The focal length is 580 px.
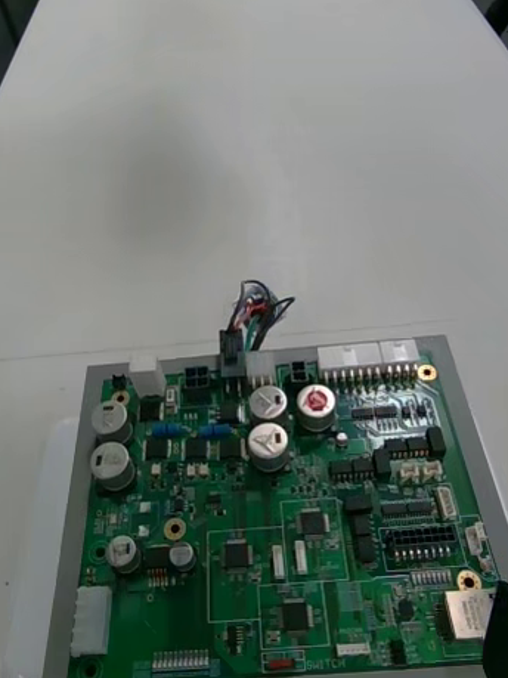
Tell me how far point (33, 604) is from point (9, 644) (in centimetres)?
2.0

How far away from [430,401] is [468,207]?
14.43 inches

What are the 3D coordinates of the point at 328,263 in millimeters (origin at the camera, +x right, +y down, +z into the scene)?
(70, -72, 551)

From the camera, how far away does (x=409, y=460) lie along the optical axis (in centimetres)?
26.9

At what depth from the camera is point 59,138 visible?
0.736 m

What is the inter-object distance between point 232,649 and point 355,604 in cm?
5.1

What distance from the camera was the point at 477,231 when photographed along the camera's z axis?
1.848ft

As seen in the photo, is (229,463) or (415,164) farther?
(415,164)

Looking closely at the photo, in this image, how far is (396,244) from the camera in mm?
560

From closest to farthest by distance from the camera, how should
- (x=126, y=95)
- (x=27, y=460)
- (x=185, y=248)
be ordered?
(x=27, y=460), (x=185, y=248), (x=126, y=95)

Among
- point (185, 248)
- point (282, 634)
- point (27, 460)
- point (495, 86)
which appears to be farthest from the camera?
point (495, 86)

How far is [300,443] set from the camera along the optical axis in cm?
27.9

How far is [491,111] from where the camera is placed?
693mm

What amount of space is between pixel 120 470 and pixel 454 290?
36.6cm

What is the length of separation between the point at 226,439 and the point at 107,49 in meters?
0.823

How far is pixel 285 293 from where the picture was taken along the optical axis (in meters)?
0.532

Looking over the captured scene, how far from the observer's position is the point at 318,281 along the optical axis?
1.767 ft

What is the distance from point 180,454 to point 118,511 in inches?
1.51

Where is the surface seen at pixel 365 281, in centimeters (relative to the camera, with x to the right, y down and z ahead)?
(10.2, -5.3, 53.4)

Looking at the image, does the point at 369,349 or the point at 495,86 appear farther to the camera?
the point at 495,86

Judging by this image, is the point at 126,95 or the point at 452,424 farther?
the point at 126,95

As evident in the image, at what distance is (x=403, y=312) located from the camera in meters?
0.507

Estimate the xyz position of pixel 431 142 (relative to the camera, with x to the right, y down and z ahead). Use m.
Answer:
(0.204, -0.226, 0.661)
